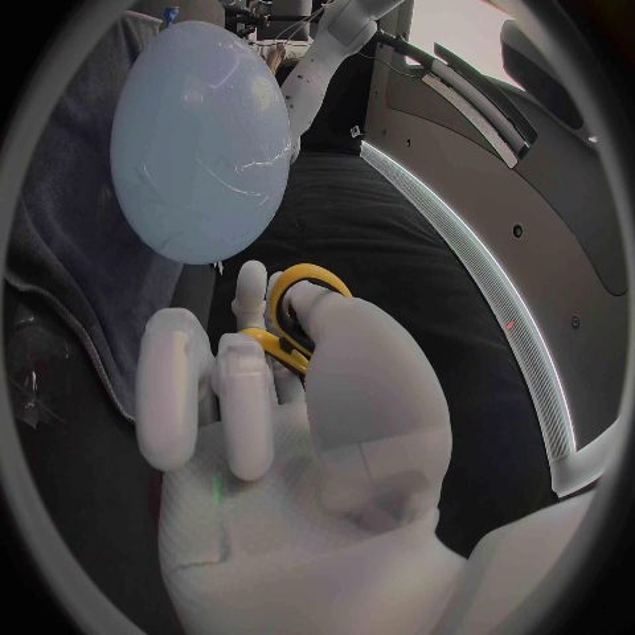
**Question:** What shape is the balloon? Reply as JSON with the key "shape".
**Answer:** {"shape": "oval"}

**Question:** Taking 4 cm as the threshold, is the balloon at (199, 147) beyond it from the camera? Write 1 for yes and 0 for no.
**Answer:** 1

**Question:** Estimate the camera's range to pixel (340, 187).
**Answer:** Close to 146.5 cm.

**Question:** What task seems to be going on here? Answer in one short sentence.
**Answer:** The robot seems to be handling a yellow-handled tool, perhaps scissors, near a balloon.

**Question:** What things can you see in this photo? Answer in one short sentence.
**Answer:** I can see a pale blue balloon, a white robot hand holding something with yellow loops, a dark cloth and a lit strip along a panel.

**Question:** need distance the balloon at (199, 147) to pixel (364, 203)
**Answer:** Around 154.9 cm, point to point.

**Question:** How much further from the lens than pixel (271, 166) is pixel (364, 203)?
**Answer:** My estimate is 124.4 cm.

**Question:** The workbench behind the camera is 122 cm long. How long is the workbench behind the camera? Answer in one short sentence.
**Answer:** The workbench is 122 cm long.

